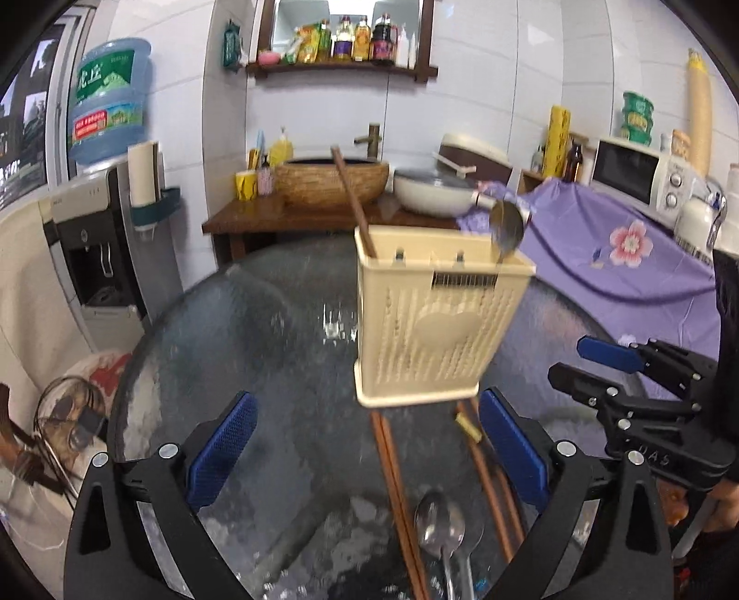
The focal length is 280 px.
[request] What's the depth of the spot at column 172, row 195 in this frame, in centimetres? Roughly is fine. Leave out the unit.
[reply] 62
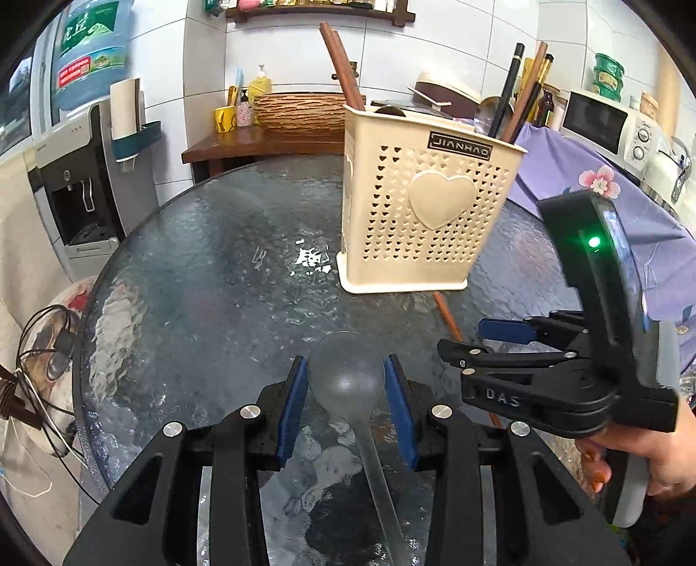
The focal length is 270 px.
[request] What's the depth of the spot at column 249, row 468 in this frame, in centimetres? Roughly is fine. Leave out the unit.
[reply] 6
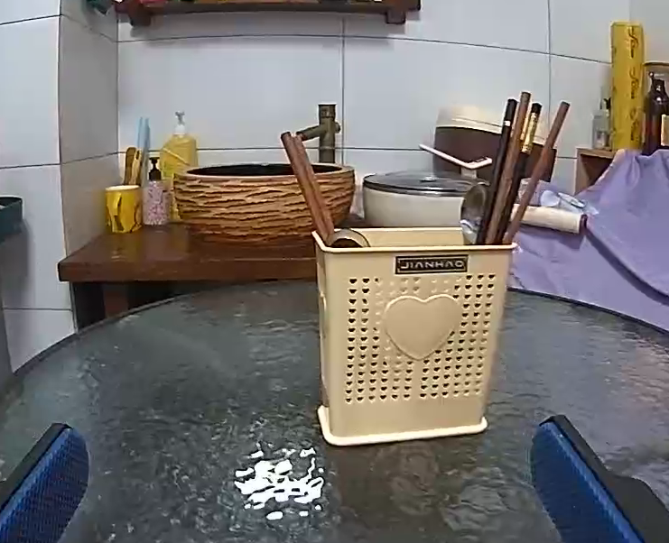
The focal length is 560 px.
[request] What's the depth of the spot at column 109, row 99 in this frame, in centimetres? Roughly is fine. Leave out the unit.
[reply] 125
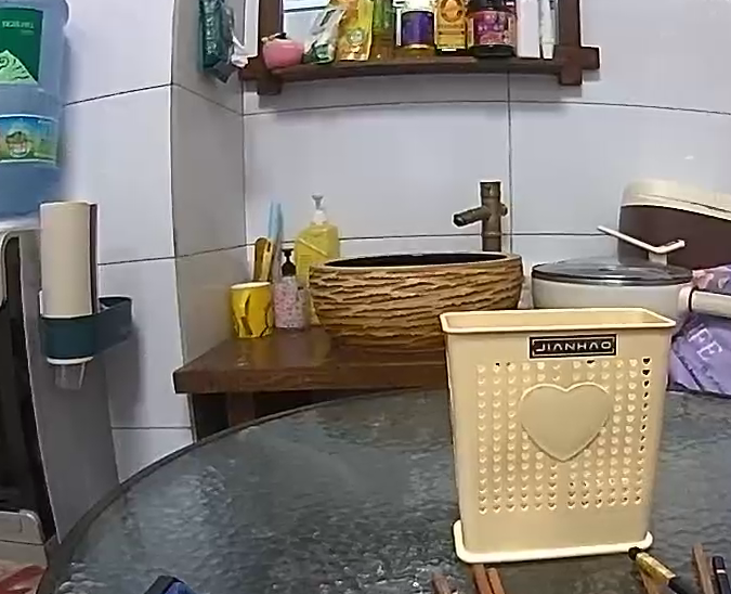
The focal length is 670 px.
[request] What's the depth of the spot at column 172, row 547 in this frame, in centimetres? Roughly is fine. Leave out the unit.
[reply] 45
